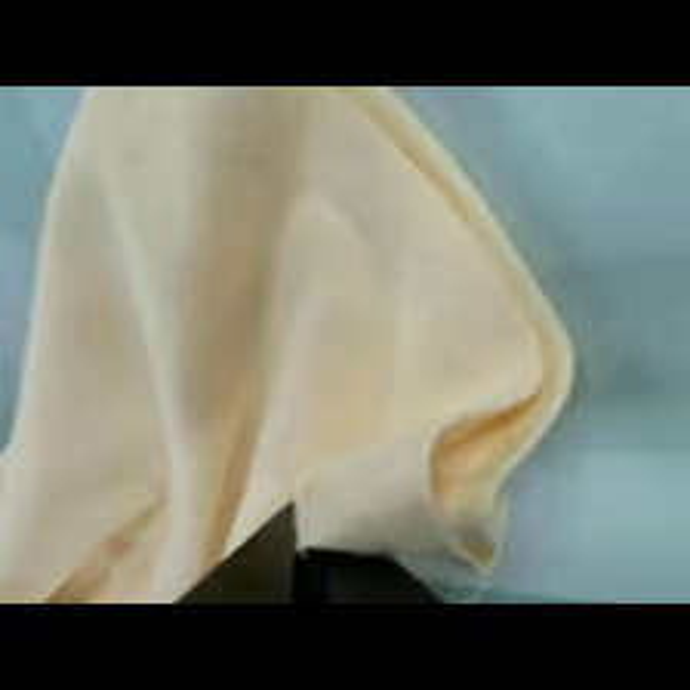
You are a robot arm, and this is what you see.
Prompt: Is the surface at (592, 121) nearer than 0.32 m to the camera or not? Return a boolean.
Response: true

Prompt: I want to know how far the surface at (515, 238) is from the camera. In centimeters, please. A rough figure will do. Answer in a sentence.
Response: The range from the camera to the surface at (515, 238) is 15 cm.

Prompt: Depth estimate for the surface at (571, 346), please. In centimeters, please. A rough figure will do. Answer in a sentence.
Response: The surface at (571, 346) sits 15 cm from the camera.

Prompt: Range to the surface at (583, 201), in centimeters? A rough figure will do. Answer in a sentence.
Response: Seen from the camera, the surface at (583, 201) lies at a depth of 14 cm.

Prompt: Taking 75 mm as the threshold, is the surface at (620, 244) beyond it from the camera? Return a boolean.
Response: true

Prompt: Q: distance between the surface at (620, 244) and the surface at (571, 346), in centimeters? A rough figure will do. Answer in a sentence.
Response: The estimated distance from the surface at (571, 346) to the surface at (620, 244) is 2 cm.

